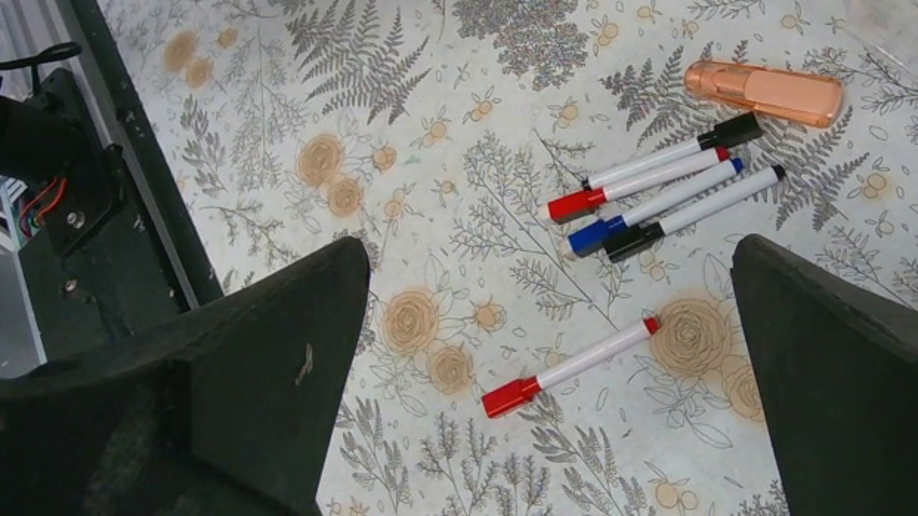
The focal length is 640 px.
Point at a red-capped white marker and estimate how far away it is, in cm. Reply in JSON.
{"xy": [513, 394], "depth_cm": 34.5}
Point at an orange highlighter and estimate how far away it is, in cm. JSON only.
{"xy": [779, 93], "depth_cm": 34.5}
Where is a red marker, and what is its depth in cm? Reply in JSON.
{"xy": [580, 201], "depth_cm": 36.8}
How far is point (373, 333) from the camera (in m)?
0.402
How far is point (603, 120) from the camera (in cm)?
39.3
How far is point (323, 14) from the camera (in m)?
0.515
